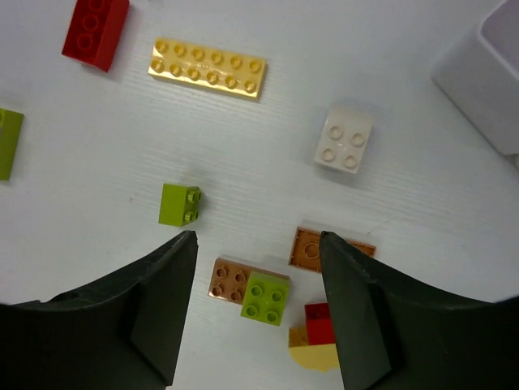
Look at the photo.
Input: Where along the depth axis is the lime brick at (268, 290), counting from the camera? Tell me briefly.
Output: 242mm, roughly.
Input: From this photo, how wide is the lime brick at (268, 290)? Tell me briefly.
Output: Looks like 31mm.
